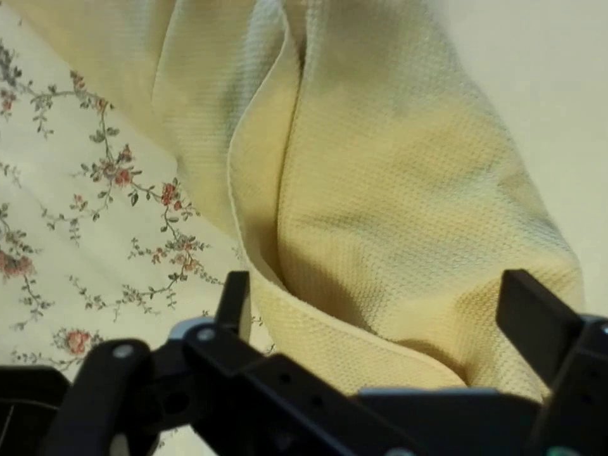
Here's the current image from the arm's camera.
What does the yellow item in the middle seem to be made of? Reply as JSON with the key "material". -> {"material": "textured fabric"}
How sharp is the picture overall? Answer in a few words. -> Slightly soft and grainy
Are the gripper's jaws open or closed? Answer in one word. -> Open
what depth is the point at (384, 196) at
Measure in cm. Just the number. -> 33.9
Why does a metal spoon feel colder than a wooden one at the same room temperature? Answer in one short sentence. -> Metal conducts heat away from your hand faster than wood does.
